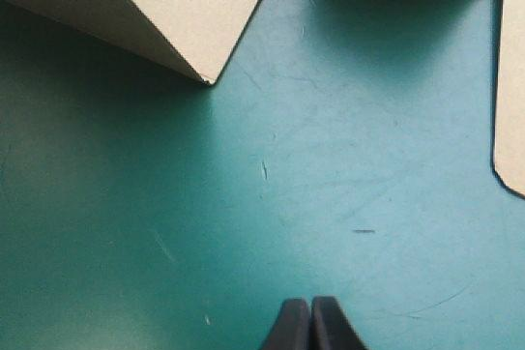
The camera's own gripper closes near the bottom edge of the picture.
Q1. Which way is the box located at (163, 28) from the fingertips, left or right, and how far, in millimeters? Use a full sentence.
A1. The horizontal offset in the image from the tool tip to the box located at (163, 28) is 50 millimeters left.

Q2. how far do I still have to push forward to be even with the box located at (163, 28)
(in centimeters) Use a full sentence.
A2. Counting only the direction the gripper points, the box located at (163, 28) is ahead of the jaw tips by 7.7 centimeters.

